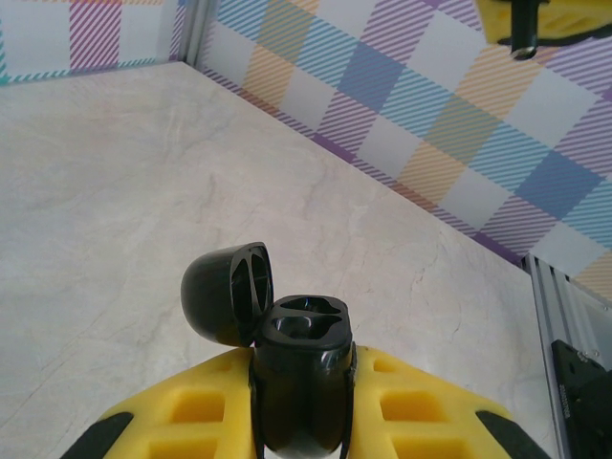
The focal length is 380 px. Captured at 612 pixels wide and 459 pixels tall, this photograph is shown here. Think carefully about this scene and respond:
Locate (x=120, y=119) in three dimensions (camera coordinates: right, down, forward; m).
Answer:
(-0.230, -0.142, 0.476)

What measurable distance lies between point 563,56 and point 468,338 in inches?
16.57

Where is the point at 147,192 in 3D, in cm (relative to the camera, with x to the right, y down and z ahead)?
(-16.2, -4.0, 39.6)

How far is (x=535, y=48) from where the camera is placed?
9.4 cm

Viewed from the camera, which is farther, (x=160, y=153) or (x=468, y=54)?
(x=468, y=54)

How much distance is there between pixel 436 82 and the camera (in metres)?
0.603

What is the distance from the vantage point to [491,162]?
621mm

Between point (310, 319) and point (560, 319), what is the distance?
1.944ft

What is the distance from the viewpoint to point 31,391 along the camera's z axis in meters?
0.227

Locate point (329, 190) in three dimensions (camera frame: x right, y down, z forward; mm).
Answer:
(42, -58, 546)

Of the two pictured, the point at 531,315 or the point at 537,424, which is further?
the point at 531,315

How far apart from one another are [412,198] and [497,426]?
0.676 meters

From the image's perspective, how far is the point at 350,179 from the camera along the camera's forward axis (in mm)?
599

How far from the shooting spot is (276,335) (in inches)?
2.87

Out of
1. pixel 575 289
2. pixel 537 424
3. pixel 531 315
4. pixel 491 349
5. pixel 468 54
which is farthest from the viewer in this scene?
pixel 575 289

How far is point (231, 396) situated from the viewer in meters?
0.065

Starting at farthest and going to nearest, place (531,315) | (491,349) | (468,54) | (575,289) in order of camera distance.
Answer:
(575,289) → (468,54) → (531,315) → (491,349)

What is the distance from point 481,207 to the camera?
660 mm

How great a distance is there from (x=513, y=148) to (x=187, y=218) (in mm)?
520

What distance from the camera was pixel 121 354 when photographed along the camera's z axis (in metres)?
0.264

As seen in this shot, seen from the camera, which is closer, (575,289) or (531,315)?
(531,315)

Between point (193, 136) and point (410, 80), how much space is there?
36.4 centimetres
